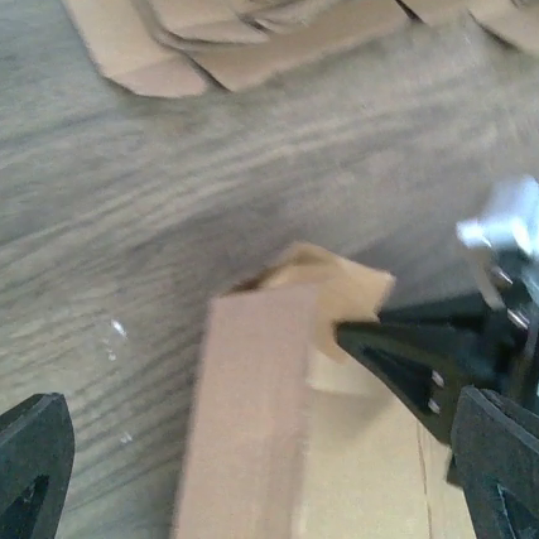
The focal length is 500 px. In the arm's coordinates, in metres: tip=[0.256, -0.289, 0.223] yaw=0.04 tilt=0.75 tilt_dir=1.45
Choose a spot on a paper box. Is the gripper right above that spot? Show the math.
Paper box: pixel (328, 437)
Spot straight below the gripper: (222, 407)
Error right in the picture ≈ 0.070 m
Error up in the picture ≈ -0.021 m
Picture right, in the arm's axes = (cos(yaw), sin(yaw)) = (cos(0.04), sin(0.04)) = (0.999, 0.040)
Picture up, in the arm's axes = (-sin(yaw), cos(yaw)) = (-0.040, 0.999)
Move = error right * picture right + error up * picture up = 0.070 * (0.999, 0.040) + (-0.021) * (-0.040, 0.999) = (0.071, -0.018) m
New position = tip + move = (0.256, -0.289) + (0.071, -0.018) = (0.327, -0.307) m
Length of the move = sqrt(0.071^2 + (-0.018)^2) = 0.073 m
Lined up (within 0.02 m)? 0.073 >= 0.02, so no
